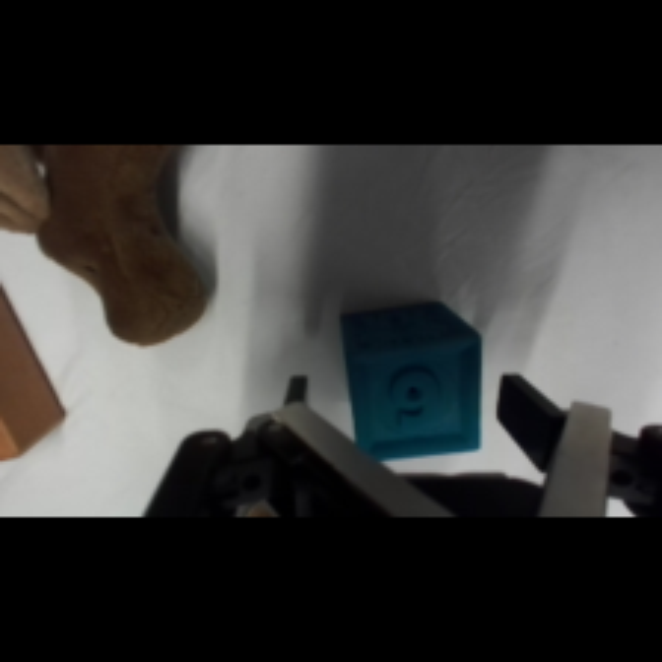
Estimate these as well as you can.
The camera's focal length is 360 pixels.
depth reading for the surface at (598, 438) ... 9.5cm.
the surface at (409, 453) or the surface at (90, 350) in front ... The surface at (409, 453).
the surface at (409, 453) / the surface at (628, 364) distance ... 14.8cm.
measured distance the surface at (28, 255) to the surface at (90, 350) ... 5.6cm.
